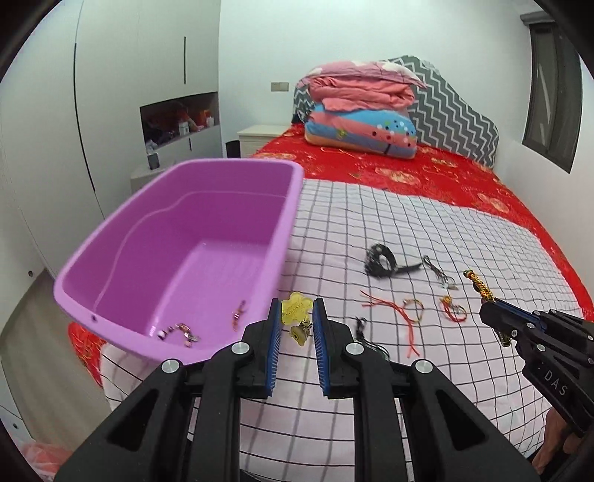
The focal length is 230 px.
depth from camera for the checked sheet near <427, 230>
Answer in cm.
approx. 57.7 cm
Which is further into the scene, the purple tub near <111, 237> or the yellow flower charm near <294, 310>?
the purple tub
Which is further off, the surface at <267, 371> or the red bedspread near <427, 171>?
the red bedspread near <427, 171>
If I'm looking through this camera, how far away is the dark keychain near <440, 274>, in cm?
approx. 43.5 cm
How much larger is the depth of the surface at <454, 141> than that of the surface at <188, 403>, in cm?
approx. 134.9 cm
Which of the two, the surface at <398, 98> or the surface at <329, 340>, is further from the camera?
the surface at <398, 98>
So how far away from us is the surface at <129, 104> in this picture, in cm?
approx. 96.5 cm
